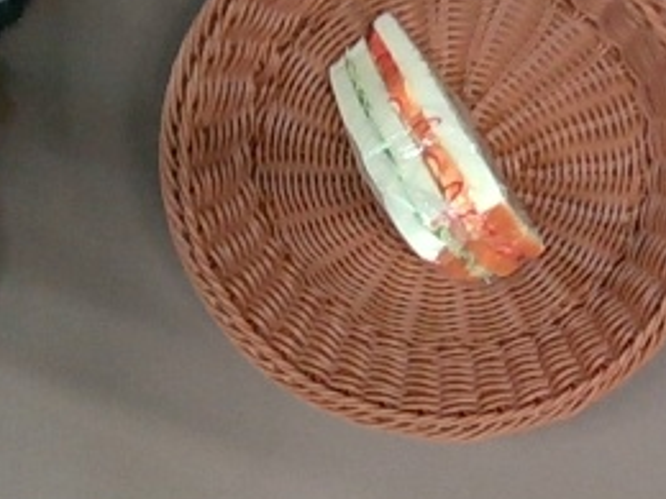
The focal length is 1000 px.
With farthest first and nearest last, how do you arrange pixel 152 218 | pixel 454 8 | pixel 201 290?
pixel 152 218
pixel 201 290
pixel 454 8

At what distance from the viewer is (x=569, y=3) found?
1.666 ft

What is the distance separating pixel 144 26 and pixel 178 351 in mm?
196

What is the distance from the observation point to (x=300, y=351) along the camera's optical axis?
56.9 cm

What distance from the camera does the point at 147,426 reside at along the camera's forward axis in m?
0.658

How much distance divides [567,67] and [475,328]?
159mm

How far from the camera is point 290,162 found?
56.9 centimetres

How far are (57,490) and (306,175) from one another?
0.279 metres

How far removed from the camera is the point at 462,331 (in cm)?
57.5

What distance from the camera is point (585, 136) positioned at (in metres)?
0.527

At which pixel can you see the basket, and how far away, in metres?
[575, 336], 0.548 metres

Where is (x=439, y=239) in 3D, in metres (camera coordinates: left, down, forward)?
(-0.049, -0.005, 0.448)

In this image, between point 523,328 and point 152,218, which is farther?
point 152,218

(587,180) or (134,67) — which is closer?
(587,180)

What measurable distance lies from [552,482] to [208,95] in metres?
0.309

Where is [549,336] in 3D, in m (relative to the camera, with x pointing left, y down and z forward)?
(-0.124, 0.050, 0.557)

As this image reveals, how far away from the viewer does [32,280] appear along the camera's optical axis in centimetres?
64.4

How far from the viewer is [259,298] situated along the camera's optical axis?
0.570 meters
